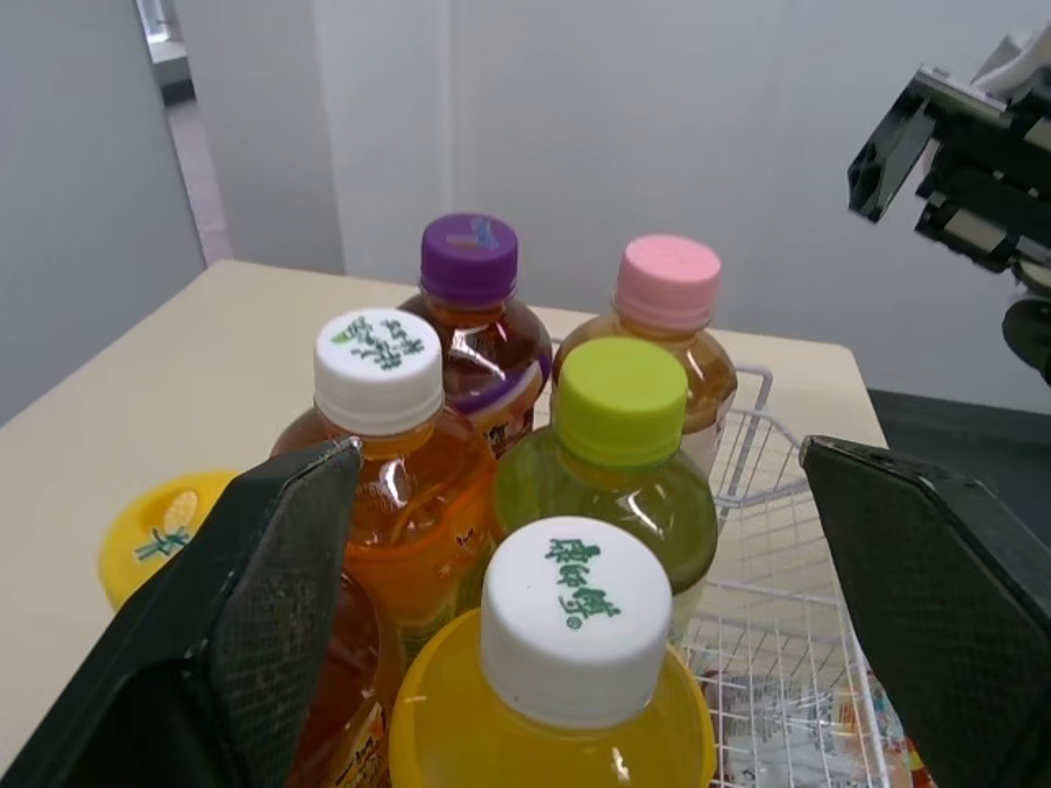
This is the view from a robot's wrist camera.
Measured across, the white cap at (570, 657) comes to 2.6cm.
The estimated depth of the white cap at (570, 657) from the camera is 8.5cm.
